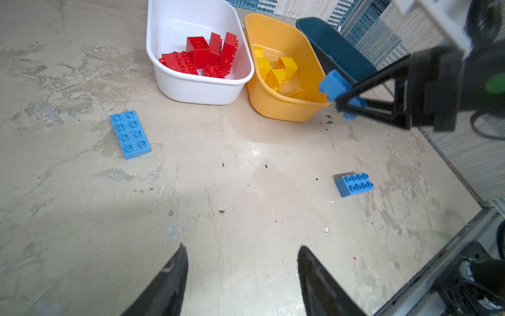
[INFO] the yellow lego at (284, 64) ahead of fingertips along the tool axis: 37.4 cm
[INFO] the blue lego at (127, 126) distance from fingertips: 22.8 cm
[INFO] TCP correction for the yellow lego at (284, 64): right: 10.1 cm and up: 7.6 cm
